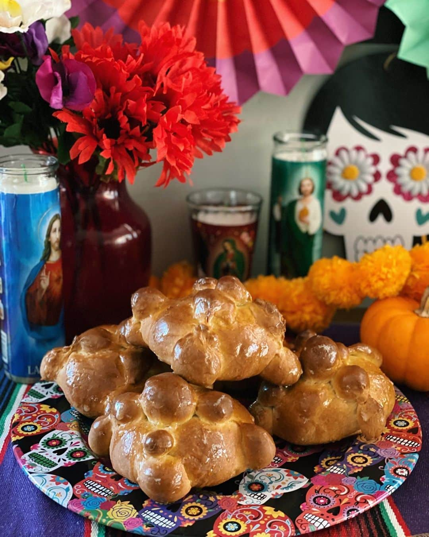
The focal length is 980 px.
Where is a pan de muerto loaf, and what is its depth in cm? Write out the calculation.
Location: (178, 437)
Edges: (90, 432), (274, 445)
Apparent span = √((274 - 90)² + (445 - 432)²) = 184 px
True span ≈ 14.2 cm
Depth = focal length · true span / apparent span = 980 · 14.2 / 184 = 75.6 cm
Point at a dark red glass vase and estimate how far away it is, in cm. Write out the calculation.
Location: (99, 249)
Edges: (89, 163), (102, 323)
Apparent span = √((102 - 89)² + (323 - 163)²) = 161 px
True span ≈ 15.7 cm
Depth = focal length · true span / apparent span = 980 · 15.7 / 161 = 95.6 cm
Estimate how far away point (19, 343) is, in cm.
92.9
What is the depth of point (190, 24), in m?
1.03
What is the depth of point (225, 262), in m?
1.06
